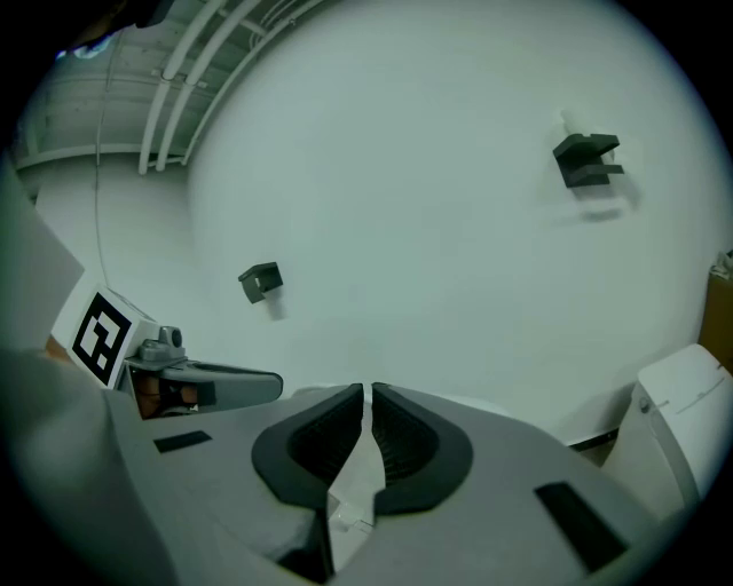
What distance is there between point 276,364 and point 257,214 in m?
0.800

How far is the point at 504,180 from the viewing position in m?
0.295

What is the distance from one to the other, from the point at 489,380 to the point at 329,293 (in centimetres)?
59.0

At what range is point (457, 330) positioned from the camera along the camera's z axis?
435 millimetres

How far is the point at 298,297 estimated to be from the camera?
2.197ft

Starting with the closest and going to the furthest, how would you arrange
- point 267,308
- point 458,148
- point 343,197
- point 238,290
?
point 458,148 < point 343,197 < point 267,308 < point 238,290

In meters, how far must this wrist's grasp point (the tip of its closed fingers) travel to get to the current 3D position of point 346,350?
0.548

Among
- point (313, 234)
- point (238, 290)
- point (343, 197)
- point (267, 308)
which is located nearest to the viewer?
point (343, 197)

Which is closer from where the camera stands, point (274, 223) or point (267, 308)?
point (274, 223)

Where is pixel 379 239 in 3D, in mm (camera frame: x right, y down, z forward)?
(40, -152, 470)

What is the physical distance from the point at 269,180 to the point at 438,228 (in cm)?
69.2

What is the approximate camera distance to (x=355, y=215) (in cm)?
48.1

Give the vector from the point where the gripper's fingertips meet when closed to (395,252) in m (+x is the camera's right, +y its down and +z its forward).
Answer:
(0.090, -0.167, 0.353)

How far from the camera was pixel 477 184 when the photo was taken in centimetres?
32.8

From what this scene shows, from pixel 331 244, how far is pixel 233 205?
2.390 ft

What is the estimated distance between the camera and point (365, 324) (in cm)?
56.1

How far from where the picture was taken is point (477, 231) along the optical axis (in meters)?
0.358

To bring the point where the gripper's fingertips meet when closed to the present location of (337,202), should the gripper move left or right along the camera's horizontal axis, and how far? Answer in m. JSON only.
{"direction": "left", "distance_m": 0.080}

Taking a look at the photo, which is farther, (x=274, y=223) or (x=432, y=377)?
(x=274, y=223)

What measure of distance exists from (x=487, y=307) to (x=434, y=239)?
0.722 ft

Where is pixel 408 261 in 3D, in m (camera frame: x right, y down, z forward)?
(0.115, -0.087, 0.451)

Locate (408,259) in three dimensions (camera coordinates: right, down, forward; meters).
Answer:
(0.115, -0.093, 0.449)

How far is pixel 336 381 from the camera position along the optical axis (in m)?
0.701

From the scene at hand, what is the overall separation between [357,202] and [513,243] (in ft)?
1.392

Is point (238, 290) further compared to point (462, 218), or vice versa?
point (238, 290)

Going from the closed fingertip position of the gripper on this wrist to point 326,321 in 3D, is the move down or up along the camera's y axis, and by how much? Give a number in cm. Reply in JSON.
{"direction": "down", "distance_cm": 4.9}

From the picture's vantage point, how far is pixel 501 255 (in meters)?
0.346
